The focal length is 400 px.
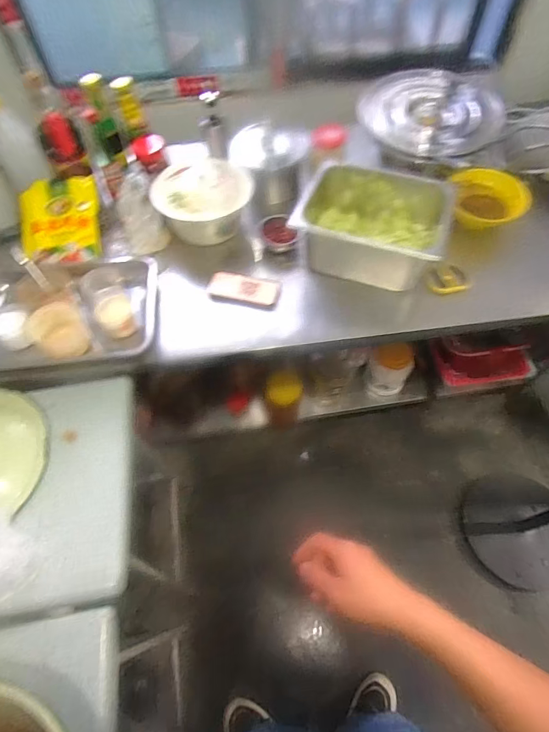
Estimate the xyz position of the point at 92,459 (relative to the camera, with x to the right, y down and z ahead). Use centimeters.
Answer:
(-33.8, 17.4, 74.5)

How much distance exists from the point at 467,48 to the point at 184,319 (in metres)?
1.268

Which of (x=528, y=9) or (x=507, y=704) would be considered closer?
(x=507, y=704)

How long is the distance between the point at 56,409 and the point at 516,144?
128.1 cm

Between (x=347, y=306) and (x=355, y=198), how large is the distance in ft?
0.852

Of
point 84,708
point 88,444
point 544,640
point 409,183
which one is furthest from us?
point 544,640

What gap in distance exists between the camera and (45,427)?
74.9cm

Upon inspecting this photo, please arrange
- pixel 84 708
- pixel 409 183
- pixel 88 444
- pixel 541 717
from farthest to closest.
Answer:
pixel 409 183 → pixel 88 444 → pixel 84 708 → pixel 541 717

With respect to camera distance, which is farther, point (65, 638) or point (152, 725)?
point (152, 725)

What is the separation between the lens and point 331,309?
1.012 metres

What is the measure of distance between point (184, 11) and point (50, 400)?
57.11 inches

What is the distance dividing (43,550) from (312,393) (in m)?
0.920

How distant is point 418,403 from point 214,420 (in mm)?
720

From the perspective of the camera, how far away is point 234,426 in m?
1.386

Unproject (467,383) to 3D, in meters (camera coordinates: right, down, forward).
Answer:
(0.664, 0.061, 1.381)

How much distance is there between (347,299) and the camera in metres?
1.005

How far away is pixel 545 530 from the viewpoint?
125.3 cm

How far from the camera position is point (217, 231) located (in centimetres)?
101.5

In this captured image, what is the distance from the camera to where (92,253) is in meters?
0.951

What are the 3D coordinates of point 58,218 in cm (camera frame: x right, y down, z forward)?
(-51.3, -35.0, 95.2)

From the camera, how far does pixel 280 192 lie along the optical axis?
116.6 centimetres

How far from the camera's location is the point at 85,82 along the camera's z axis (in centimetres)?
93.3

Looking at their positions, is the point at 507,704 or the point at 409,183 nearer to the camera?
the point at 507,704
